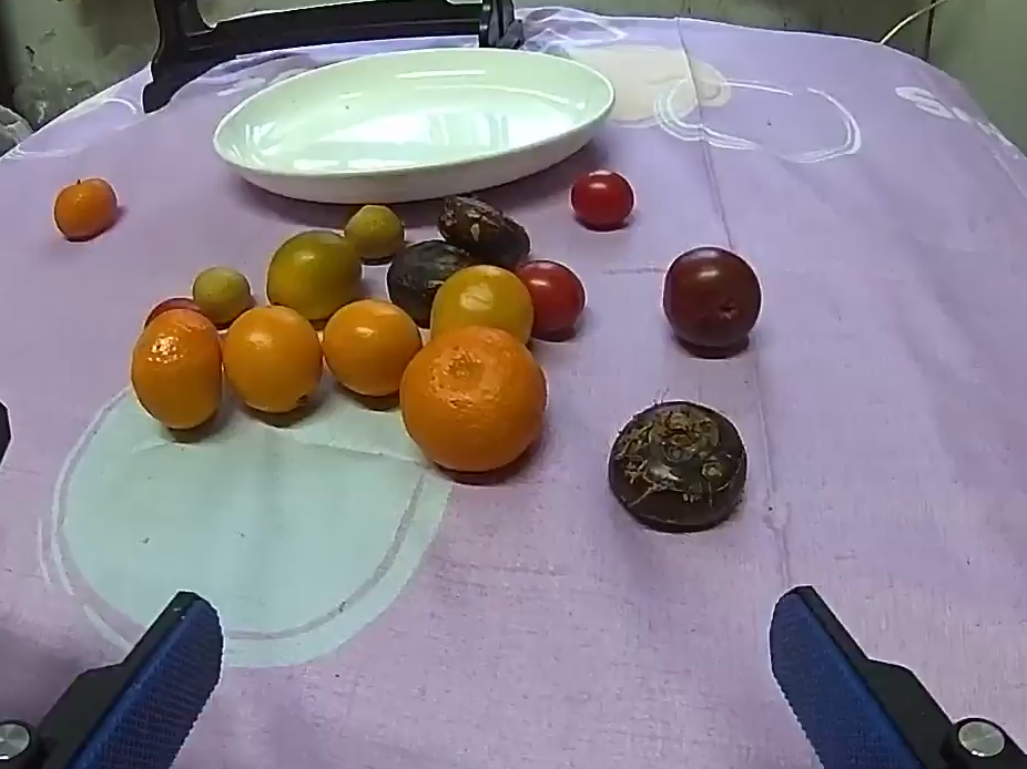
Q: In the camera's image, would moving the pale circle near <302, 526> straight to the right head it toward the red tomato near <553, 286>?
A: Yes
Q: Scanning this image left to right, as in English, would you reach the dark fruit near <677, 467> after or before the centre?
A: After
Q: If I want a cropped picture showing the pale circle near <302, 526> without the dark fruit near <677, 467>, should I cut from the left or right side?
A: Right
